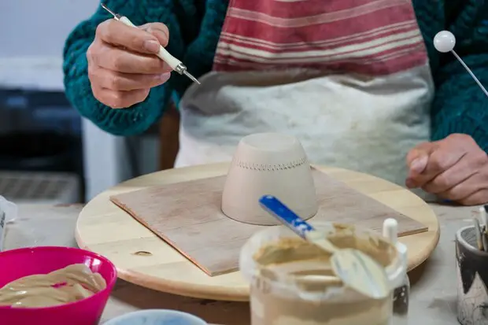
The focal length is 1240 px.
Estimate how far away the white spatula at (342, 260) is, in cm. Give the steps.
Edge pixels: (261, 206), (388, 287)
Real size across the line of sight ~ 10.9 cm
Apparent size = sqrt((388 - 261)**2 + (287 - 206)**2) = 151 px
Distance = focal length * real size / apparent size = 1240 * 10.9 / 151 = 89.5 cm
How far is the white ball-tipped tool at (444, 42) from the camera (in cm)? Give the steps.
Edge pixels: (433, 41), (455, 41)
Real size across the line of sight ~ 2.1 cm
Apparent size = 455 - 433 = 22 px
Distance = focal length * real size / apparent size = 1240 * 2.1 / 22 = 118.4 cm
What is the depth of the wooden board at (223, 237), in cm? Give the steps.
Edge pixels: (110, 199), (425, 231)
Real size across the line of sight ~ 30.1 cm
Apparent size = sqrt((425 - 110)**2 + (231 - 199)**2) = 317 px
Distance = focal length * real size / apparent size = 1240 * 30.1 / 317 = 117.7 cm
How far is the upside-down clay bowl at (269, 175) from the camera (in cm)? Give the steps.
Edge pixels: (221, 195), (316, 195)
Real size across the line of sight ~ 8.9 cm
Apparent size = 316 - 221 = 95 px
Distance = focal length * real size / apparent size = 1240 * 8.9 / 95 = 116.2 cm
